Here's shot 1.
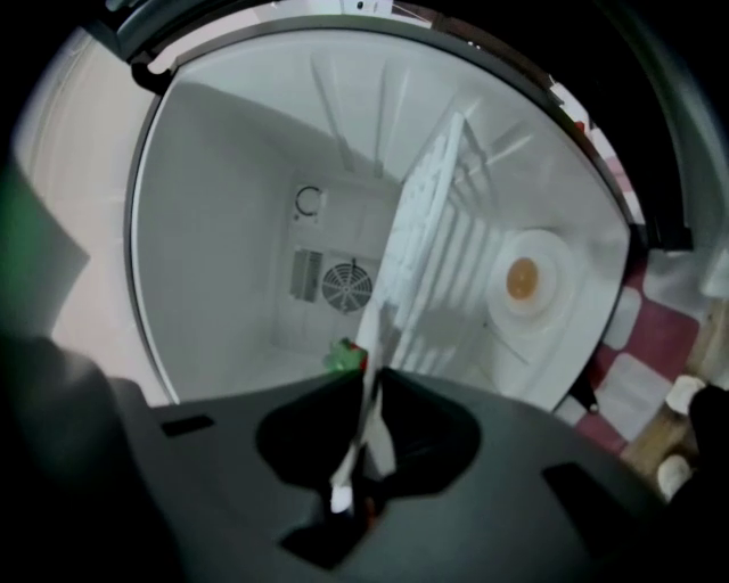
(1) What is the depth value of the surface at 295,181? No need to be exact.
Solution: Close to 232 mm.
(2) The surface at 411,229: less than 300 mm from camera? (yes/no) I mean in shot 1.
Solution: Yes
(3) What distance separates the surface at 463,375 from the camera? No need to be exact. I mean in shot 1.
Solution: Close to 279 mm.
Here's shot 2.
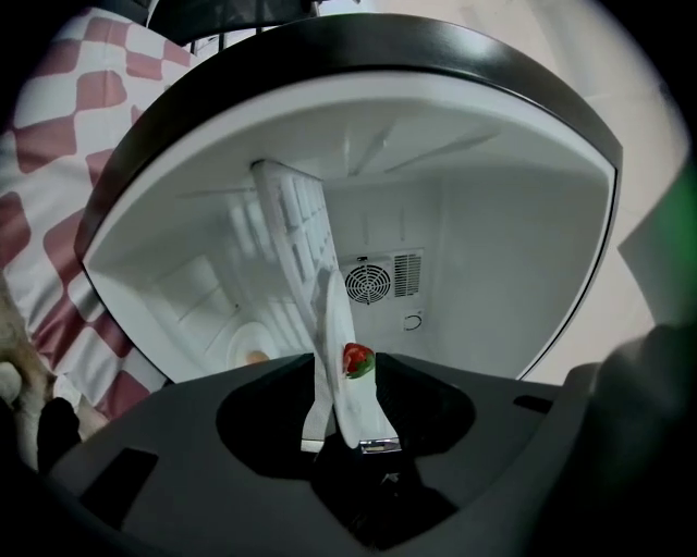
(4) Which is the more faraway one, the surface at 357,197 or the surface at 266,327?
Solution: The surface at 266,327 is the farther one.
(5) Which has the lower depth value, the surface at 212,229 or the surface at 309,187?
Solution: The surface at 309,187 is closest.
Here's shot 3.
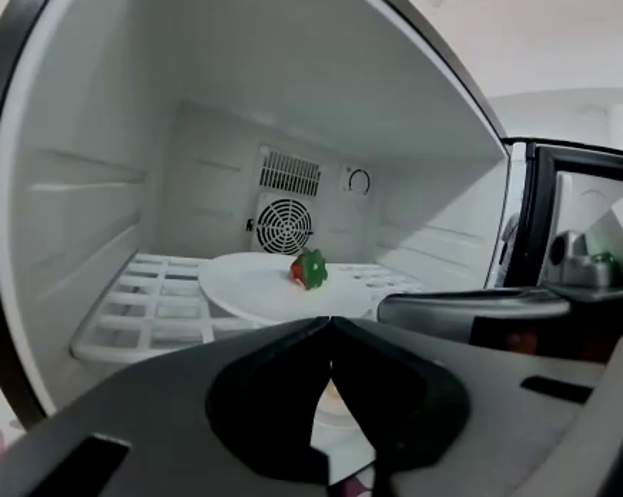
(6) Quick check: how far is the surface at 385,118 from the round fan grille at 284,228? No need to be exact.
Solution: That's roughly 184 mm.
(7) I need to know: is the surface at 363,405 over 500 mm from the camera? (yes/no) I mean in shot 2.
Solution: No
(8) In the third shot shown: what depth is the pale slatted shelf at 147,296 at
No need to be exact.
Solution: About 135 mm.
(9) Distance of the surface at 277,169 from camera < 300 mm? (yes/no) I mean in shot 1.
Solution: Yes
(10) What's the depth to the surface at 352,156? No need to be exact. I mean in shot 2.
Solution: The camera is 72 mm from the surface at 352,156.
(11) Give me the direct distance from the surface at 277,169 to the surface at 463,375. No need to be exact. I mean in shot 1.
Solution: It's about 457 mm.
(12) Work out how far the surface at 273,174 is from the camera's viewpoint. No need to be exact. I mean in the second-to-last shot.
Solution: Maybe 62 mm.
